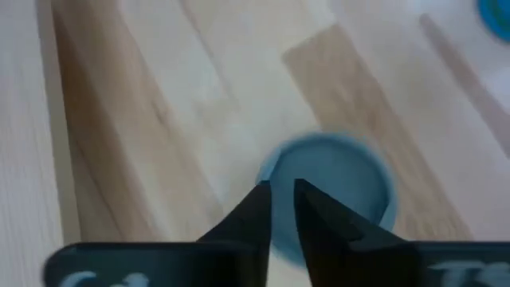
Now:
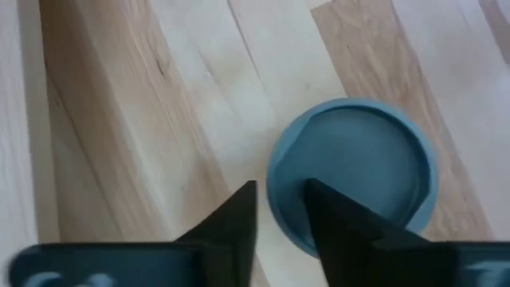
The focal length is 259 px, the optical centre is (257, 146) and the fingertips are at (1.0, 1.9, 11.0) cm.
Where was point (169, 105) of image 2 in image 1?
[169, 148]
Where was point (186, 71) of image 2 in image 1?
[181, 117]
